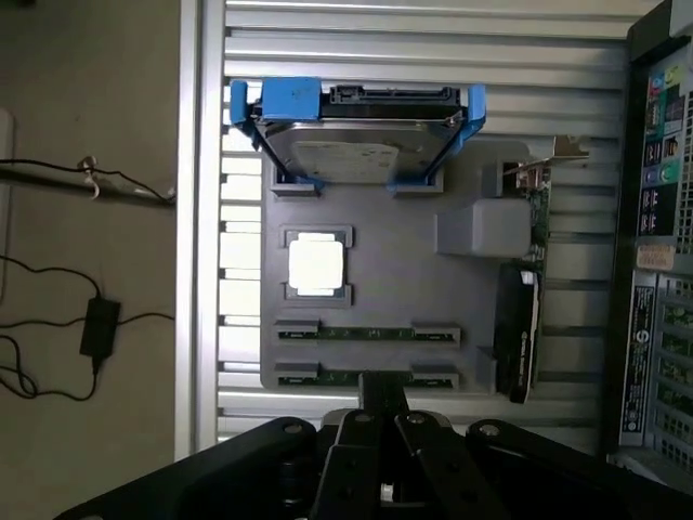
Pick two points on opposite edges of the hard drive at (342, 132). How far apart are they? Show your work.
Physical span ≈ 11.4 cm
Edge pixels: (240, 128), (469, 137)
Span in the image = √((469 − 240)² + (137 − 128)²) = 229 px
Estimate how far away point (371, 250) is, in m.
0.348
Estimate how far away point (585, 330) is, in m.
0.355
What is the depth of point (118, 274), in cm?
118.5
